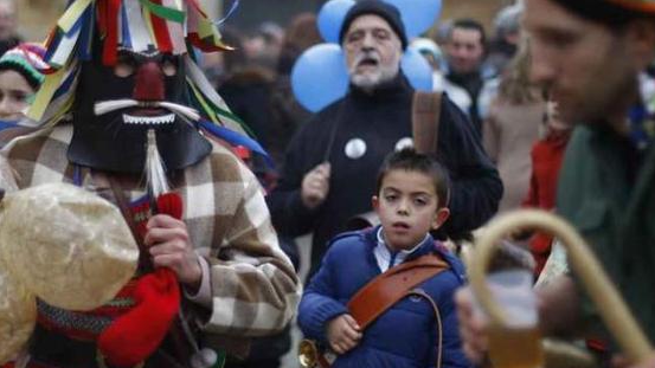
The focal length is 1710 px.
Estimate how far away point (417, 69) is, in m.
7.242
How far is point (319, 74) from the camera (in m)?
7.285
